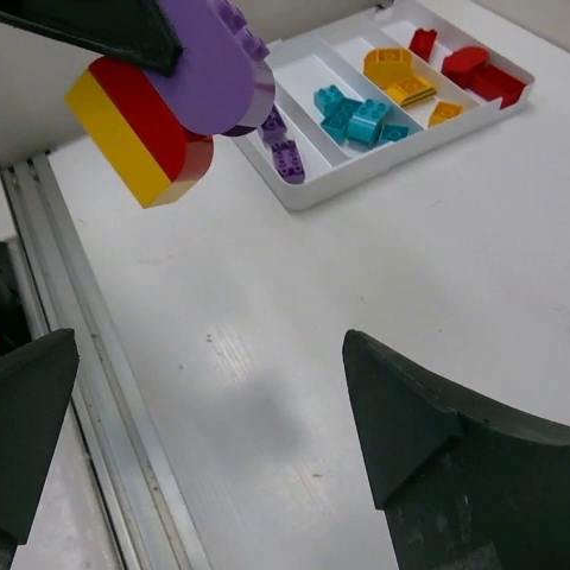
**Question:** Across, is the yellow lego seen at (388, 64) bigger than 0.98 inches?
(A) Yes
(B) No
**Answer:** A

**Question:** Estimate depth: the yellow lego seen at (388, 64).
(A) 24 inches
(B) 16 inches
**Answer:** A

